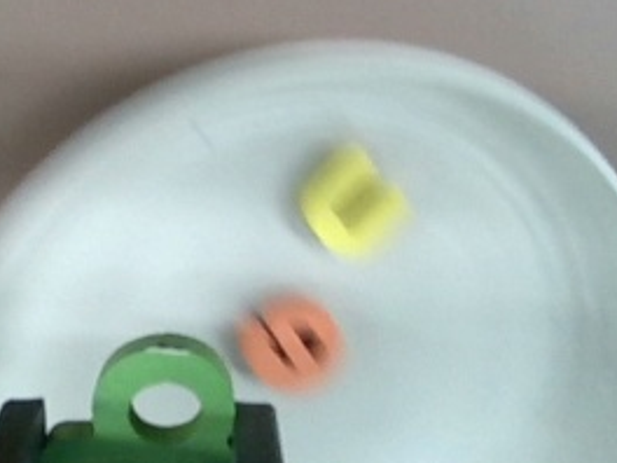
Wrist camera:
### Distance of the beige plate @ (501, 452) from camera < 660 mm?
Yes

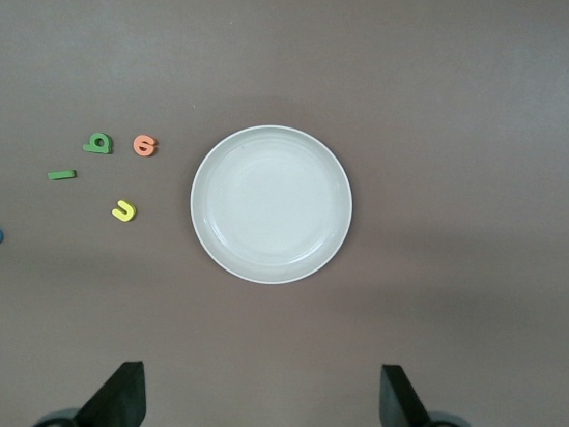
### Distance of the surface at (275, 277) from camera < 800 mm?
Yes

